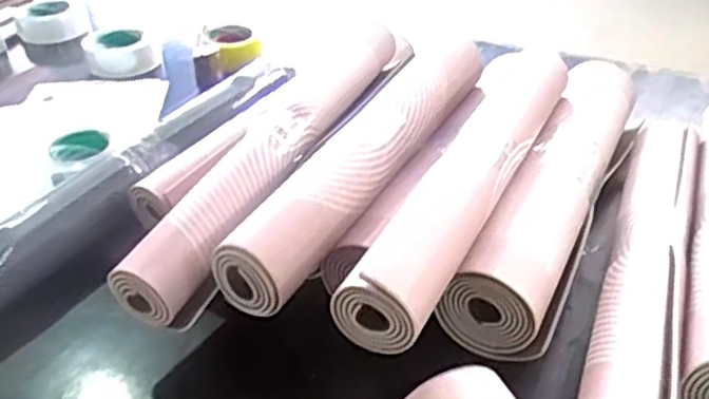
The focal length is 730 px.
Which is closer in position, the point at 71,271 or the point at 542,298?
the point at 542,298

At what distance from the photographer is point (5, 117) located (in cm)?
117.0

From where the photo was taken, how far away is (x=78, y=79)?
1257 mm

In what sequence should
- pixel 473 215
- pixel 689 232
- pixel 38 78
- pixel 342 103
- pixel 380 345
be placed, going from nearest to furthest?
pixel 380 345 → pixel 473 215 → pixel 689 232 → pixel 342 103 → pixel 38 78

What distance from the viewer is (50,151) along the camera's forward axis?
101.7 cm

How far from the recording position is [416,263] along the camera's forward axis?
23.90 inches

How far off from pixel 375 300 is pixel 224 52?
2.451ft

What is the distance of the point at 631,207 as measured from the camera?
0.80m

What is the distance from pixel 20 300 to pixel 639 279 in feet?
2.10

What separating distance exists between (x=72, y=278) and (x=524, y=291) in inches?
19.24

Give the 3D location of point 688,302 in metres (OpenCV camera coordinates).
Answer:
(0.305, 0.094, 0.664)

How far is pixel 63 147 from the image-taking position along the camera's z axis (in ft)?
3.32

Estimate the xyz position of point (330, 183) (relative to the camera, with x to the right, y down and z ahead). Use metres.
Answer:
(-0.024, -0.017, 0.734)

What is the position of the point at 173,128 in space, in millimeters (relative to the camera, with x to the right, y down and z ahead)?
(-240, -95, 965)

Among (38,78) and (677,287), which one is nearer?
(677,287)

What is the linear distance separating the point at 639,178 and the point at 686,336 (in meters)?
0.26

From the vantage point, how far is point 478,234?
0.69 meters

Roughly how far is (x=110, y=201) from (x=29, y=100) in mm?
441

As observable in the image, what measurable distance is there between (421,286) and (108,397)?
1.056ft

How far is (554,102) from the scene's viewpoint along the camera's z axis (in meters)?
0.89

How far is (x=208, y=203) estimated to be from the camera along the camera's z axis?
0.71 metres

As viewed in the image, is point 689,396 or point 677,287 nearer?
point 689,396

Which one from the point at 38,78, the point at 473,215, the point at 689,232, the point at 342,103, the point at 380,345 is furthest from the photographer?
the point at 38,78
